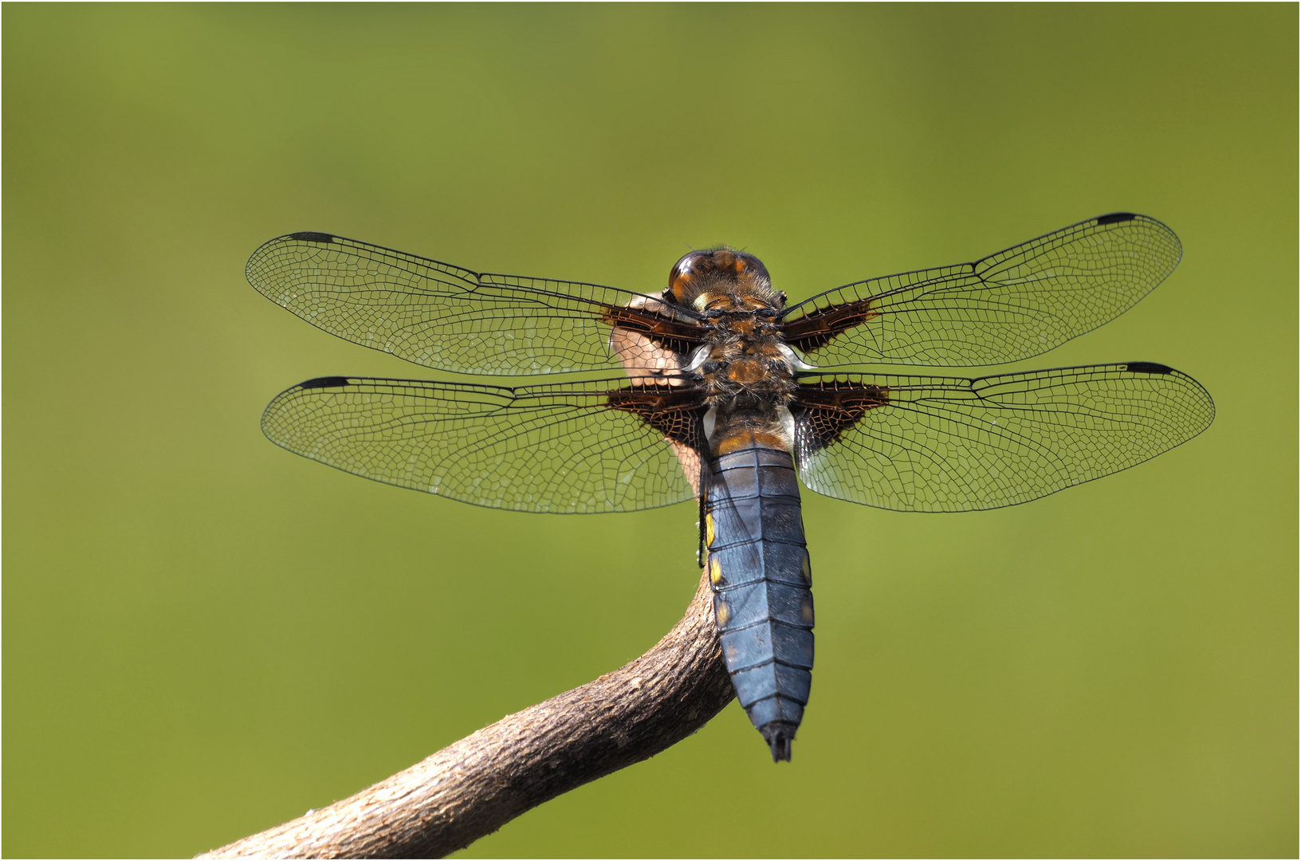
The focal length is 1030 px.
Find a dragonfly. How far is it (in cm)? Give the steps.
Pixel: (734, 401)
Opposite edges: (272, 401), (1208, 407)
Size in pixels = √((1208 - 272)² + (407 - 401)²) = 936 px
Real size ≈ 7.2 cm
Depth = focal length × real size / size in pixels = 1030 × 7.2 / 936 = 7.9 cm
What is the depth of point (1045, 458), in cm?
7.9
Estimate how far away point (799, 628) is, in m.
0.07
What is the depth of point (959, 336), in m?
0.08
